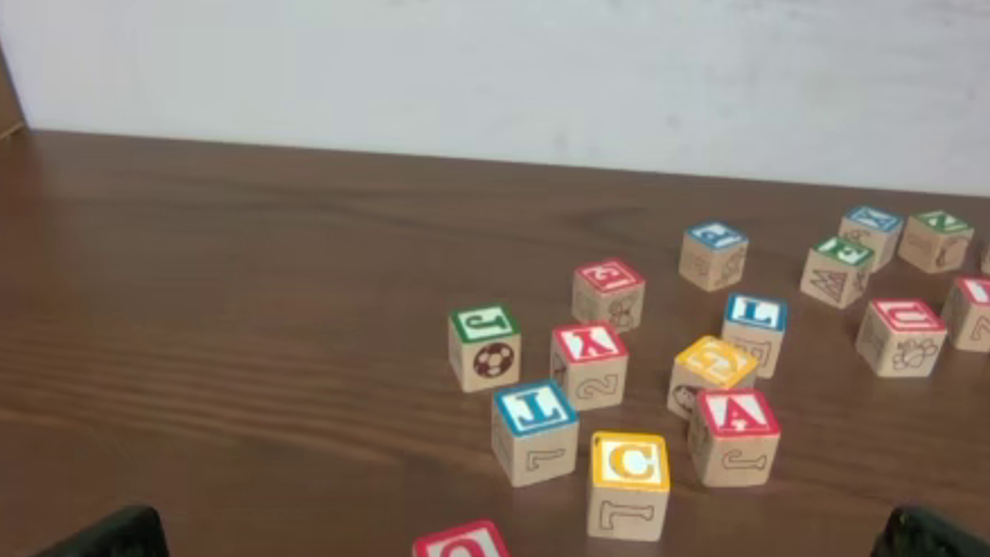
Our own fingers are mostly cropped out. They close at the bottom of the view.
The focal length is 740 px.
Query: fingertips to the blue-lettered wooden cube at [716, 244], forward component along the gripper's axis only?
Result: Looking down the gripper's axis, the fingertips are behind the blue-lettered wooden cube at [716, 244] by 340 mm.
Query: Side of the blue-lettered wooden cube at [716, 244] with respect to the end effector: left or right?
Result: To center on the blue-lettered wooden cube at [716, 244], the arm must translate right.
